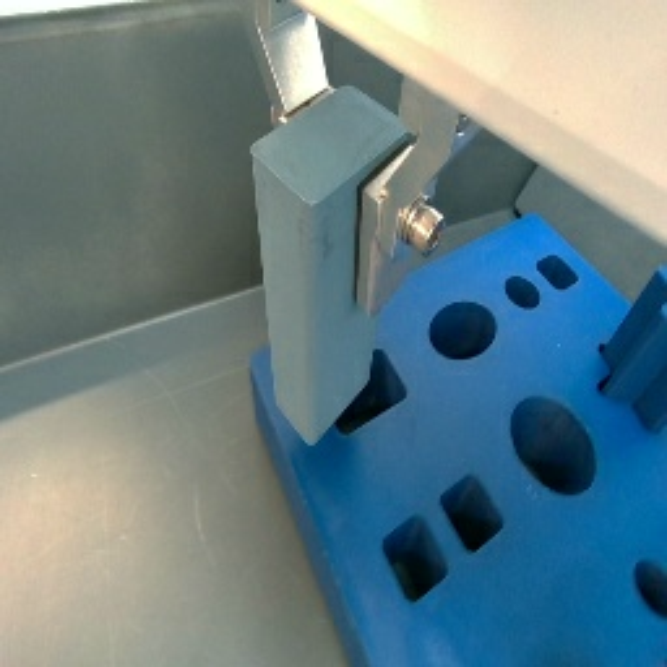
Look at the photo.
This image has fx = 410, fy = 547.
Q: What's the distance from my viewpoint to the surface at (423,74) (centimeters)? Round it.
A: 8 cm
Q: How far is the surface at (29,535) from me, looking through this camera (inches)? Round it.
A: 9 in
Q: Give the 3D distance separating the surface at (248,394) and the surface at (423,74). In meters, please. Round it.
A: 0.22 m
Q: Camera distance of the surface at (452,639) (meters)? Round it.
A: 0.16 m
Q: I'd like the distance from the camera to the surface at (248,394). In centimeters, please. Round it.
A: 27 cm
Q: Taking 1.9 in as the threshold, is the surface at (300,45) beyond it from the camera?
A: yes
